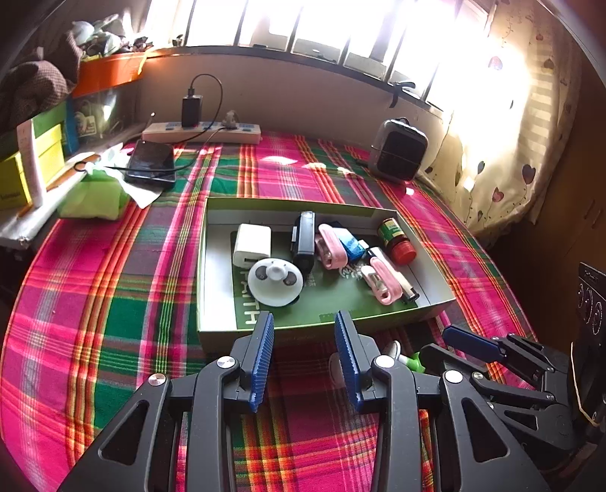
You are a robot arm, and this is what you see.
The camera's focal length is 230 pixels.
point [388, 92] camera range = 50.3cm
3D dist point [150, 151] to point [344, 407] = 42.6cm
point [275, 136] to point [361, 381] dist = 54.9cm
